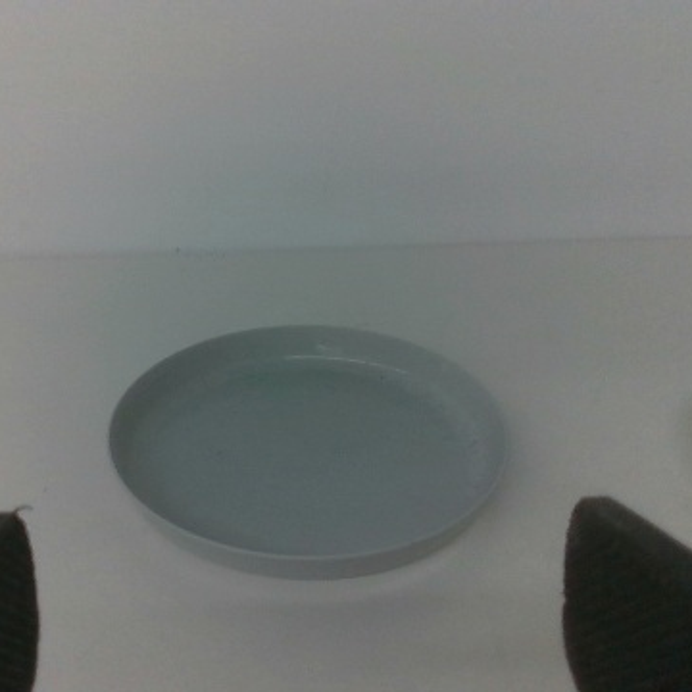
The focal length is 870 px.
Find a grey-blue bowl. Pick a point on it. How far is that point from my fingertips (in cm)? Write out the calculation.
Where the fingertips would meet: pixel (301, 573), depth: about 11.9 cm
Grey-blue bowl: pixel (308, 448), depth: about 41.8 cm
Forward = object depth - fingertip depth = 41.8 - 11.9 = 29.9 cm
Right of the fingertips: about 1.3 cm
Down from the fingertips: about 1.8 cm
Total distance = sqrt(forward^2 + right^2 + down^2) = sqrt(29.9^2 + 1.3^2 + 1.8^2) = 30.0 cm
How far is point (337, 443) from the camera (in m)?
0.421
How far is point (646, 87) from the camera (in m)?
0.593
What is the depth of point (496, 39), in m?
0.568
